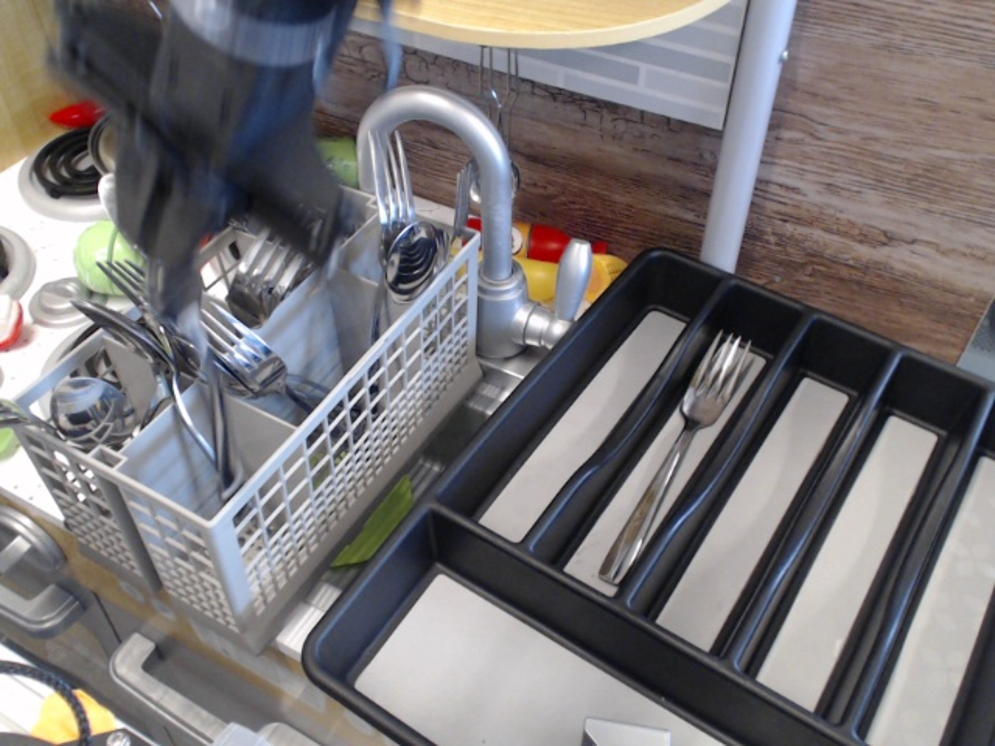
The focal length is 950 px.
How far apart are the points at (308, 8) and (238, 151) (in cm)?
4.7
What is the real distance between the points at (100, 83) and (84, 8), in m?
0.022
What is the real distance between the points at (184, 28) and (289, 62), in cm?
2.6
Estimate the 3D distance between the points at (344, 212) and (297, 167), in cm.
1.8
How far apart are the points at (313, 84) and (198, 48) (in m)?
0.044
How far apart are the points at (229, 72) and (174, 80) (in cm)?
2.0
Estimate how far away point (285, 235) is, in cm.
27.6
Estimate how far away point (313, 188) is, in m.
0.258
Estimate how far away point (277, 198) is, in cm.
27.4
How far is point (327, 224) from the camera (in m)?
0.277
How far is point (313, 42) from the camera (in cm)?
24.8
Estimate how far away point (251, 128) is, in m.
0.251
